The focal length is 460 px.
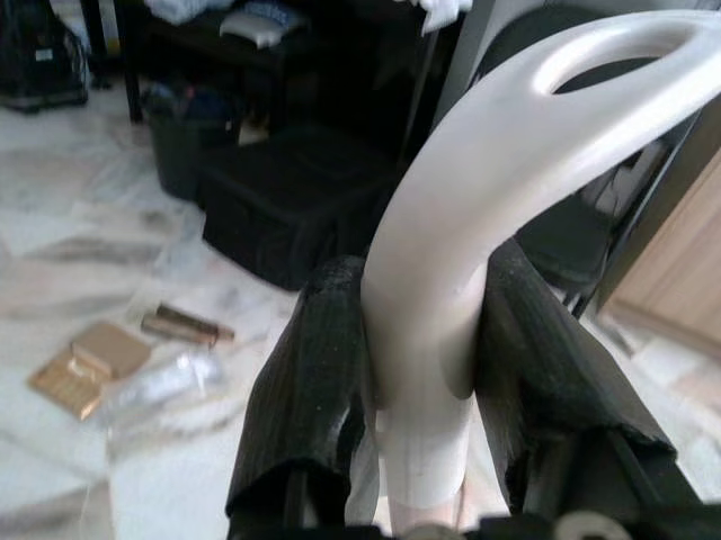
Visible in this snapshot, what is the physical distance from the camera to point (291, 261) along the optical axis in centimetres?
100.0

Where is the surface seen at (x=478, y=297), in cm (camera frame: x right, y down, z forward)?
(1.7, 0.5, 6.6)

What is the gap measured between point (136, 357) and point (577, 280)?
2.605 ft

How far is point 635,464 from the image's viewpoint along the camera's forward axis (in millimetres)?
65

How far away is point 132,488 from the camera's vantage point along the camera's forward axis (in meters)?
0.705

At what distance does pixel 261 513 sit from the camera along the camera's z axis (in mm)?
67

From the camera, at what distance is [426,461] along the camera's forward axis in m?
0.090

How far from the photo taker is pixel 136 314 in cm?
93.3

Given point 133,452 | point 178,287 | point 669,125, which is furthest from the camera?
point 178,287

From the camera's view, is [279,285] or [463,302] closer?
[463,302]

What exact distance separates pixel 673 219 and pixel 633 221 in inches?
11.70

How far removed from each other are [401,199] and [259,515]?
0.052 meters

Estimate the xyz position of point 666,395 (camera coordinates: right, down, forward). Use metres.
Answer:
(0.719, 0.312, 1.052)

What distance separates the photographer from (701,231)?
3.364 feet

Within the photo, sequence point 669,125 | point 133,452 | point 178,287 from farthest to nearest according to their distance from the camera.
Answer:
point 178,287, point 133,452, point 669,125

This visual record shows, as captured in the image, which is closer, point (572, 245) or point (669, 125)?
point (669, 125)

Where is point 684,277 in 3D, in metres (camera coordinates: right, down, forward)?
(0.790, 0.035, 1.092)

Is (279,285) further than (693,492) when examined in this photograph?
Yes

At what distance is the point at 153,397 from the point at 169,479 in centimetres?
15.0

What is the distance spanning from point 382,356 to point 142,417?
849 millimetres

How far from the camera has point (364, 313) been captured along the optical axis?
7.2 cm

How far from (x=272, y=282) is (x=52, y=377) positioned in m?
0.459

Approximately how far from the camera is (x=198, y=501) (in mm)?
709
